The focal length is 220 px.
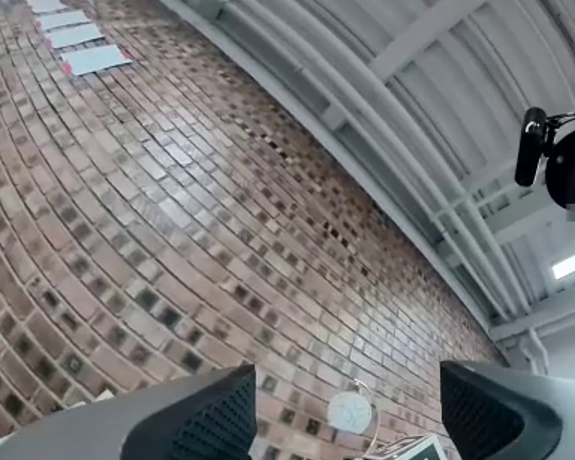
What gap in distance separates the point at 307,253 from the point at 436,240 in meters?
1.78

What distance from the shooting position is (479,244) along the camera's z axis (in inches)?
57.98

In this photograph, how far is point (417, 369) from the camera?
2.924 ft

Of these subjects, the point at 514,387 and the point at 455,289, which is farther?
the point at 455,289

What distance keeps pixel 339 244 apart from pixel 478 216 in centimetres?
119.1

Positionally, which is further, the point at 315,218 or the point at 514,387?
the point at 315,218

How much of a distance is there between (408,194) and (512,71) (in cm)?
136.3

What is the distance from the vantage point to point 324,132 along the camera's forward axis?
1588 mm

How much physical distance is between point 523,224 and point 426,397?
1.66 meters

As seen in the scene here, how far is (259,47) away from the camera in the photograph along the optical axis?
1775 mm

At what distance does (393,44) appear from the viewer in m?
1.15

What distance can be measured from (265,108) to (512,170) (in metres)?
1.96

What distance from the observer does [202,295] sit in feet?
2.10

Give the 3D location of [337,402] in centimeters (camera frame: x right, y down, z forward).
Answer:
(11.9, 49.0, 52.8)

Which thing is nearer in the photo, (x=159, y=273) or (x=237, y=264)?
(x=159, y=273)

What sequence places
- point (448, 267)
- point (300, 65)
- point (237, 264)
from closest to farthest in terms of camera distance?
point (237, 264), point (300, 65), point (448, 267)

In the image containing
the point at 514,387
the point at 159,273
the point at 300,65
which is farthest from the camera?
the point at 300,65

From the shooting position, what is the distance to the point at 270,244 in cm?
85.2

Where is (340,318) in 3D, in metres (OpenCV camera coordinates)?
(0.201, 0.352, 0.838)

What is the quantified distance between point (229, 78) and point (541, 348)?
3713 mm

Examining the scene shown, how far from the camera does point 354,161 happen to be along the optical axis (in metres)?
1.61

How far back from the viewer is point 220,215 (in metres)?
0.81

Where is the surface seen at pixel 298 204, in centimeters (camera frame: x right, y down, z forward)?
(4.9, -11.8, 104.9)
